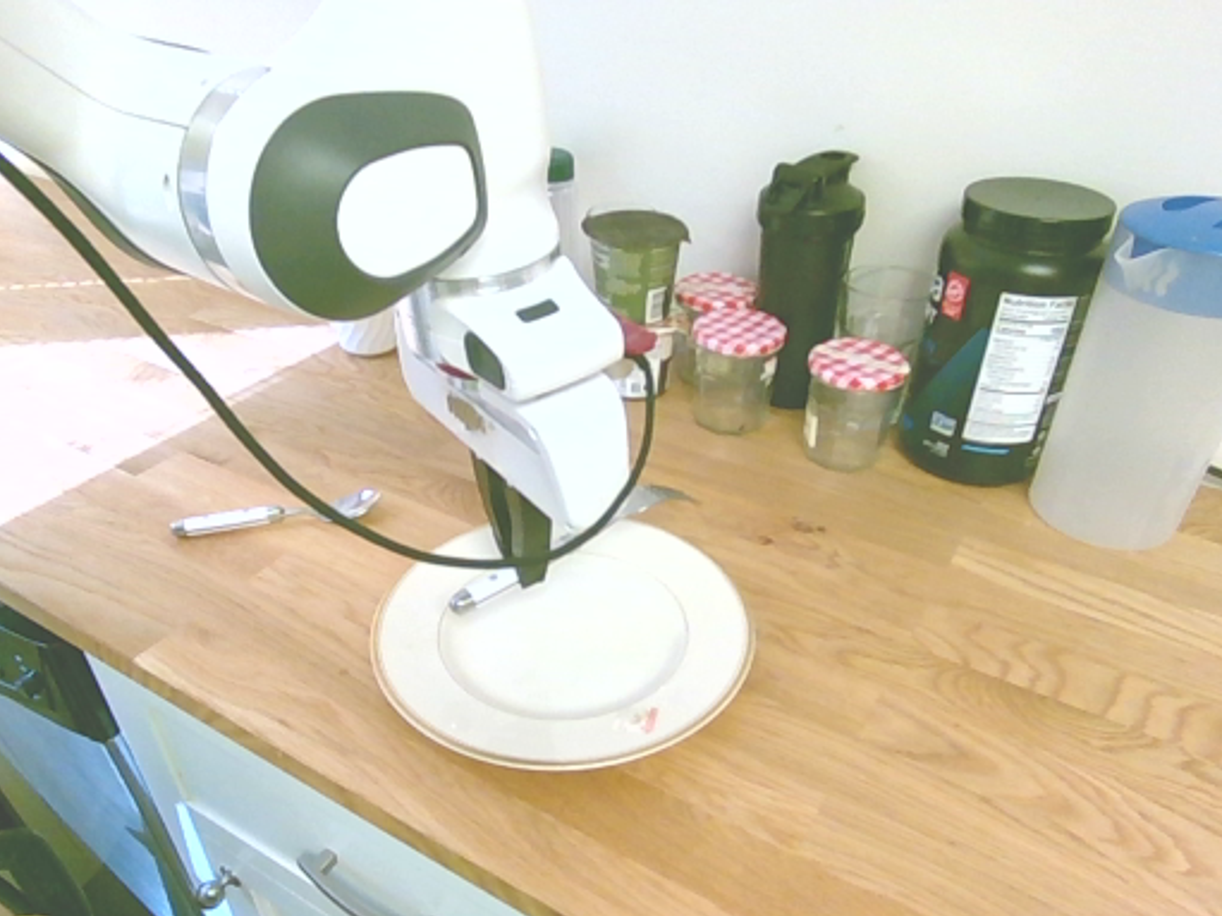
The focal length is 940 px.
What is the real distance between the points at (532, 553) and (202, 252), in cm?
26.5
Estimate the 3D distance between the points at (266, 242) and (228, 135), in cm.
4.1
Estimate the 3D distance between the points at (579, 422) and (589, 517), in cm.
5.2
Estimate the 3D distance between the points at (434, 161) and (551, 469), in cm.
15.8
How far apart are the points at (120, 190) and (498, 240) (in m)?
0.159
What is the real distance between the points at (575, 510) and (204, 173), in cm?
21.6
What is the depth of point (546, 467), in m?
0.476
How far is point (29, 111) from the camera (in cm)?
35.7
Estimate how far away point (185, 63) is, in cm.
38.3
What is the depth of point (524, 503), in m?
0.551
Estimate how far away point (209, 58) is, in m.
0.383
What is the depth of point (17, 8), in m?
0.340
